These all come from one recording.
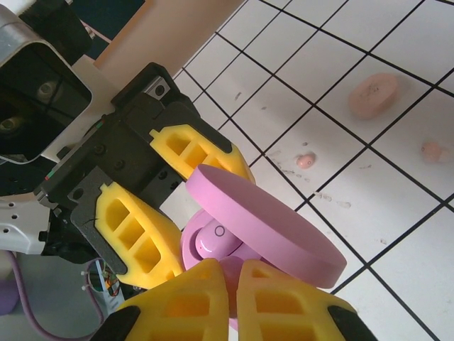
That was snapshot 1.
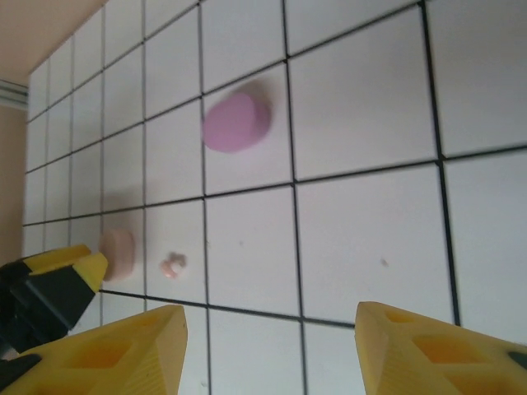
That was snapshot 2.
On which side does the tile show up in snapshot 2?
right

